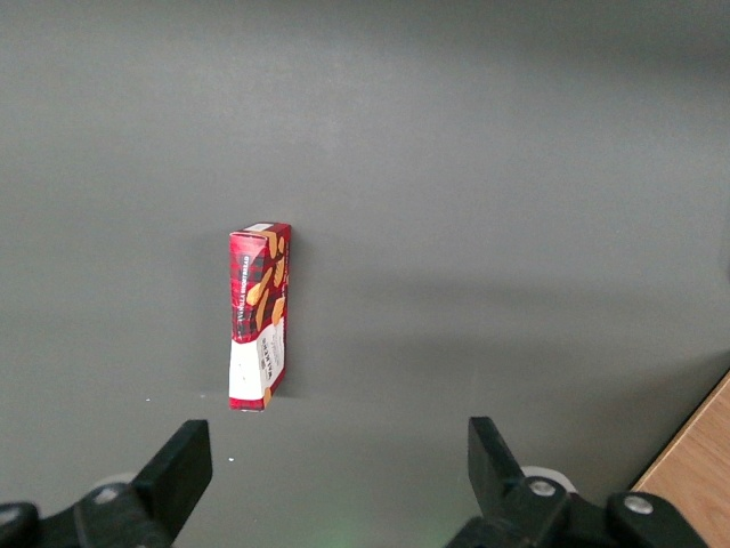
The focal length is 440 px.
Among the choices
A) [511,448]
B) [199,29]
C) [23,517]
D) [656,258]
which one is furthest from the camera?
[511,448]

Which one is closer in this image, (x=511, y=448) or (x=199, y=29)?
(x=199, y=29)

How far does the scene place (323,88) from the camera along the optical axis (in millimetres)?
489

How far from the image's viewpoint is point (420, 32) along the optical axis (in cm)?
47.2

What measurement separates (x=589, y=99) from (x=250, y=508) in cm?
69.8

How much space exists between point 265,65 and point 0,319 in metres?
0.406

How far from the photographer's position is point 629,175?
513 mm

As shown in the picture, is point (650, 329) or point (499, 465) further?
point (650, 329)

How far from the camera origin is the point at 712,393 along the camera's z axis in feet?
1.902

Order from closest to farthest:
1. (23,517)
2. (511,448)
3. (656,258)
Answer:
1. (23,517)
2. (656,258)
3. (511,448)

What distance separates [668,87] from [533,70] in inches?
6.04

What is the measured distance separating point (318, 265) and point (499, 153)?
0.249 metres

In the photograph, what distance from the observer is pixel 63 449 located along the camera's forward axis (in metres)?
0.615

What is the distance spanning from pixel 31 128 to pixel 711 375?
89.2 centimetres

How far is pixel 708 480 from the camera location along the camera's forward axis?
0.547 m

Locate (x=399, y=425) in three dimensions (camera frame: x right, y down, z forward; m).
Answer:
(0.043, 0.199, 0.605)

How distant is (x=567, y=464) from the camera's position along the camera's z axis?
64.9cm

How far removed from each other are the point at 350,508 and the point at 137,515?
625 mm

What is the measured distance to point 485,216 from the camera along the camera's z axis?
1.728 ft

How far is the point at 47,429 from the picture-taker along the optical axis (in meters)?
0.608

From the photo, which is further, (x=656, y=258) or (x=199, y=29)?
(x=656, y=258)

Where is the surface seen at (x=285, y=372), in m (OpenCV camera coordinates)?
(-0.112, 0.126, 0.603)

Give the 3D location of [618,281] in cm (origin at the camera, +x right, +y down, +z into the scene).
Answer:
(31.1, 0.2, 54.7)
